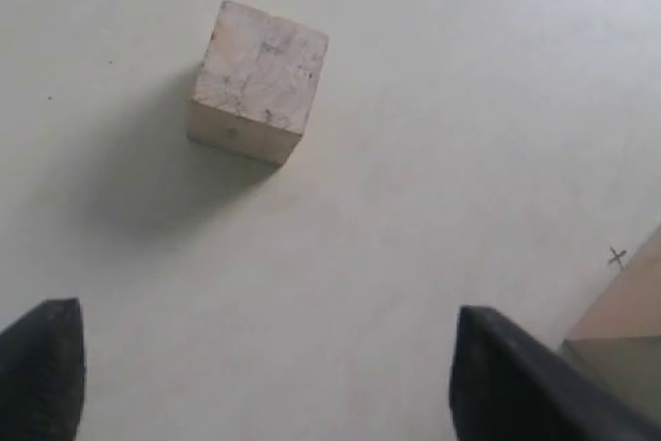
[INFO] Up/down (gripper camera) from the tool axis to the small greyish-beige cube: up
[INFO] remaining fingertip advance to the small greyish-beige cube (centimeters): 11
